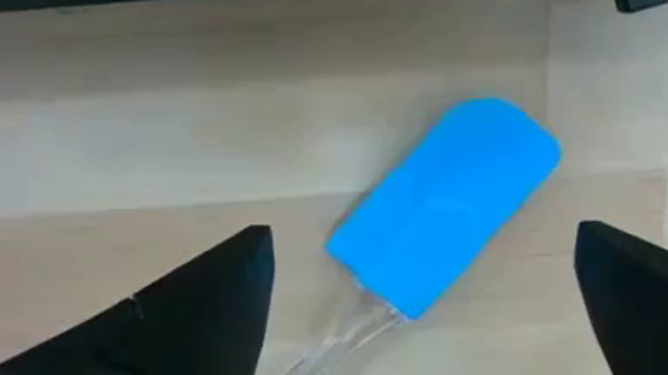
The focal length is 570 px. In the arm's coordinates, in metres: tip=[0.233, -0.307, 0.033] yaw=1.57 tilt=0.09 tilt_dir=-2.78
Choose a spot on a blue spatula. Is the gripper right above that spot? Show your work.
Blue spatula: pixel (442, 209)
Going straight down, the gripper lands at: (430, 188)
Error right in the image ≈ 0.003 m
Error up in the image ≈ -0.006 m
Image right, in the arm's axes = (cos(yaw), sin(yaw)) = (cos(1.57), sin(1.57)) = (0.001, 1.000)
Image up, in the arm's axes = (-sin(yaw), cos(yaw)) = (-1.000, 0.001)
Move = error right × image right + error up × image up = 0.003 × (0.001, 1.000) + (-0.006) × (-1.000, 0.001) = (0.006, 0.003) m
Goal = tip + move = (0.233, -0.307) + (0.006, 0.003) = (0.239, -0.304) m
Length of the move = √(0.006² + 0.003²) = 0.007 m
Lined up (within 0.02 m)? 0.007 < 0.02, so yes
